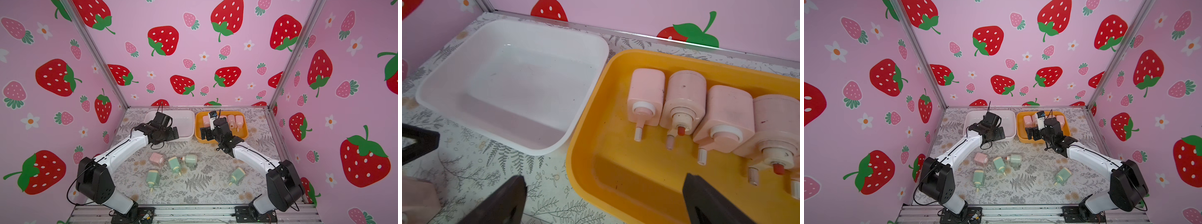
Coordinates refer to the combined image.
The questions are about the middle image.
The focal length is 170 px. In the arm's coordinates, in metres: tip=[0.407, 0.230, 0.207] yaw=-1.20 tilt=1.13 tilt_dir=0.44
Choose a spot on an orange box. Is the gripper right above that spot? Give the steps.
Orange box: at (582, 141)
Spot straight below the gripper: (618, 209)
Error right in the image ≈ -0.053 m
Error up in the image ≈ 0.083 m
Image right, in the arm's axes = (cos(yaw), sin(yaw)) = (cos(-1.20), sin(-1.20)) = (0.362, -0.932)
Image up, in the arm's axes = (-sin(yaw), cos(yaw)) = (0.932, 0.362)
Move = error right × image right + error up × image up = -0.053 × (0.362, -0.932) + 0.083 × (0.932, 0.362) = (0.058, 0.079) m
New position = tip + move = (0.407, 0.230) + (0.058, 0.079) = (0.465, 0.309) m
Distance to move = √(0.058² + 0.079²) = 0.098 m
Lined up (within 0.02 m)? 0.098 ≥ 0.02, so no
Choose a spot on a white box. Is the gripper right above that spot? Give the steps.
White box: at (419, 97)
Spot straight below the gripper: (618, 209)
Error right in the image ≈ -0.377 m
Error up in the image ≈ 0.166 m
Image right, in the arm's axes = (cos(yaw), sin(yaw)) = (cos(-1.20), sin(-1.20)) = (0.362, -0.932)
Image up, in the arm's axes = (-sin(yaw), cos(yaw)) = (0.932, 0.362)
Move = error right × image right + error up × image up = -0.377 × (0.362, -0.932) + 0.166 × (0.932, 0.362) = (0.018, 0.411) m
New position = tip + move = (0.407, 0.230) + (0.018, 0.411) = (0.425, 0.641) m
Distance to move = √(0.018² + 0.411²) = 0.411 m
Lined up (within 0.02 m)? 0.411 ≥ 0.02, so no
